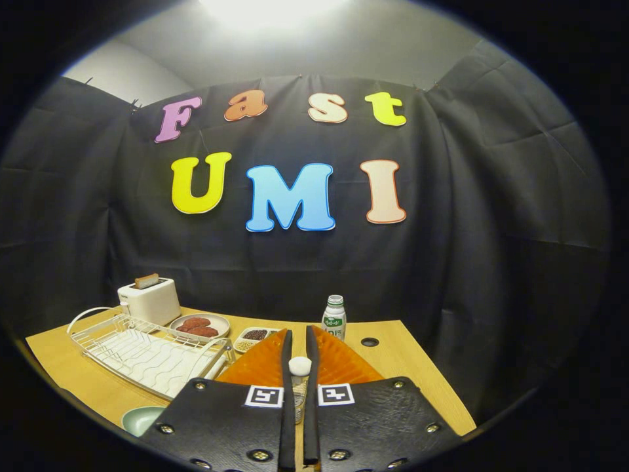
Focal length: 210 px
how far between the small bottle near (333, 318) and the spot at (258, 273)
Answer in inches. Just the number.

17.0

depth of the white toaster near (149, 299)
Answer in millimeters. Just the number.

484

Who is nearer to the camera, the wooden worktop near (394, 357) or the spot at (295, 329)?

wooden worktop near (394, 357)

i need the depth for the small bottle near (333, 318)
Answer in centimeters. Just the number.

45.9

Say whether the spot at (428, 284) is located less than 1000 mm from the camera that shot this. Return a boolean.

true

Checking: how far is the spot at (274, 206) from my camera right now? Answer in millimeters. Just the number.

805

